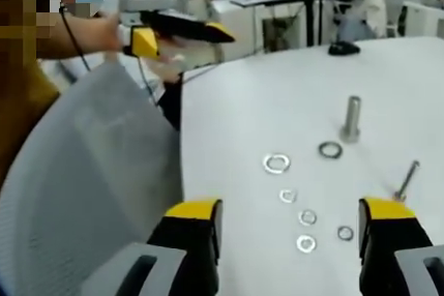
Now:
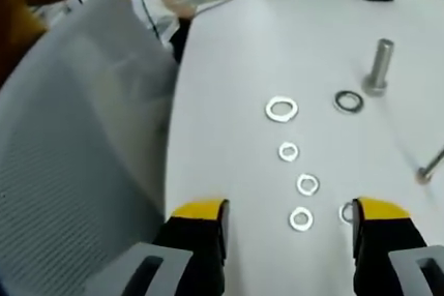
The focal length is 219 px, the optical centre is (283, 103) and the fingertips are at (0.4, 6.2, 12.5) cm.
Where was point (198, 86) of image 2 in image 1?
[200, 150]
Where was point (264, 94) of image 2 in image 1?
[259, 151]
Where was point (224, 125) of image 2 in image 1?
[230, 180]
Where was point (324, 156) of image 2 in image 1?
[317, 195]
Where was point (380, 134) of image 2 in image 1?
[359, 171]
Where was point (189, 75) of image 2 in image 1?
[190, 142]
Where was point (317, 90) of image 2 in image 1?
[302, 143]
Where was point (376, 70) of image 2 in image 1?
[349, 122]
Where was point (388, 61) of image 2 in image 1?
[358, 113]
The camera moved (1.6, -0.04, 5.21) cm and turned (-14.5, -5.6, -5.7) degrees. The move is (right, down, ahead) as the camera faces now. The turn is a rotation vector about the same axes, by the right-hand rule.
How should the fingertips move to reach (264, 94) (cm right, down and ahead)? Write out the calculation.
In image 1: (259, 151)
Lens distortion: small
With the camera's turn undone = (259, 151) rotated by (14.5, 5.6, 5.7) degrees = (279, 93)
Disparity in x = 279 - 264 = 15 px
Pixels from centre = 279 - 283 = -4 px
Depth = (focal length * move right - pixels from centre * move ahead) / disparity = (219 * 1.6 - (-4) * 5.21) / 15 = (350.4 - (-20.84)) / 15 = 371.24 / 15 = 24.7 cm
Right of the camera = (x - centre x) * depth / focal length = (264 - 283) * 24.7 / 219 = -2.1 cm
Down from the camera = (y - centre y) * depth / focal length = (94 - 103) * 24.7 / 219 = -1.0 cm
From the fingertips = (right, down, depth) - fingertips = (-2.1, -1.0, 24.7) - (0.4, 6.2, 12.5) = (-2.5, -7.2, 12.2) cm
Between the fingers? no
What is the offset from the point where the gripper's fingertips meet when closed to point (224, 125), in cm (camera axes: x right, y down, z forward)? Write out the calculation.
In image 1: (230, 180)
Lens distortion: too large to triangulate
Estimated depth ≈ 22.0 cm
Right of the camera ≈ -6.1 cm
Down from the camera ≈ 2.3 cm
From the fingertips = (right, down, depth) - fingertips = (-6.1, 2.3, 22.0) - (0.4, 6.2, 12.5) = (-6.5, -3.9, 9.5) cm
Between the fingers? no
